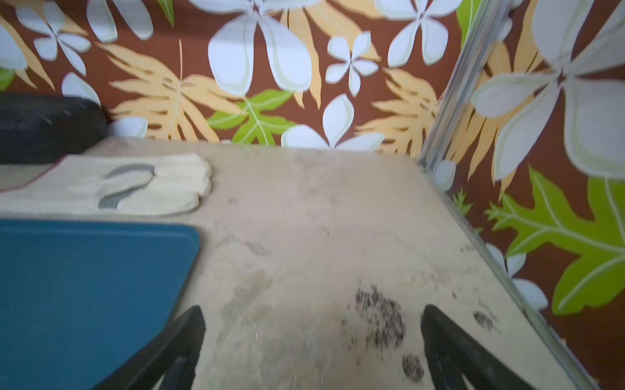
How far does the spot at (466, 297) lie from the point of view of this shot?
239 mm.
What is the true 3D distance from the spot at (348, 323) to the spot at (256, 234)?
145 mm.
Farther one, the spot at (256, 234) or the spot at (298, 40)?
The spot at (298, 40).
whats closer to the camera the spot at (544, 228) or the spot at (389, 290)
The spot at (389, 290).
